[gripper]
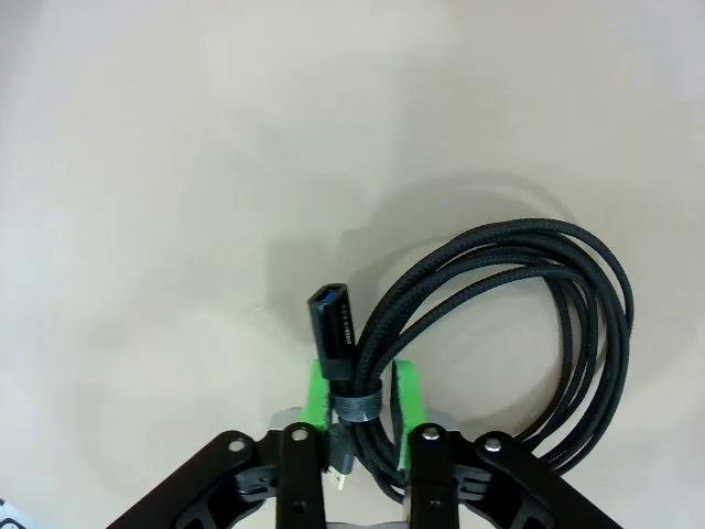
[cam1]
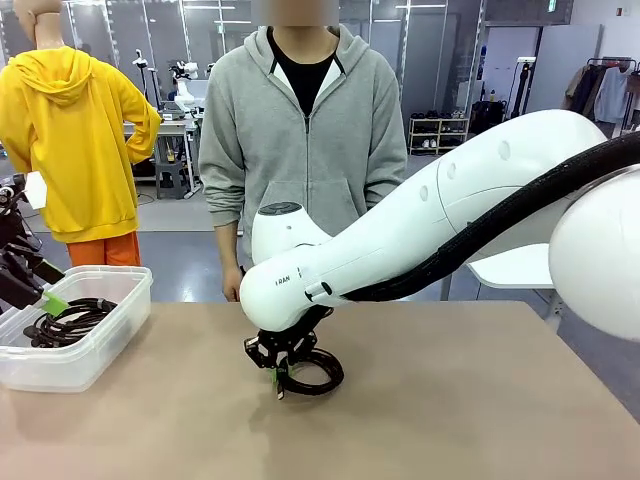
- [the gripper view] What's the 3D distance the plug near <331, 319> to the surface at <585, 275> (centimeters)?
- approx. 10.1 centimeters
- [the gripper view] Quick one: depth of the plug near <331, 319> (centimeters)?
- approx. 11.8 centimeters
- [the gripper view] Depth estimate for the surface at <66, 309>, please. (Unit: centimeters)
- approx. 16.7 centimeters
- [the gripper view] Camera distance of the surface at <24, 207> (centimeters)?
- approx. 14.9 centimeters
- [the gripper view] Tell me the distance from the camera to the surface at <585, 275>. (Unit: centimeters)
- approx. 13.8 centimeters
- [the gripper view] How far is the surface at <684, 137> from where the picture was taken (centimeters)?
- approx. 12.7 centimeters
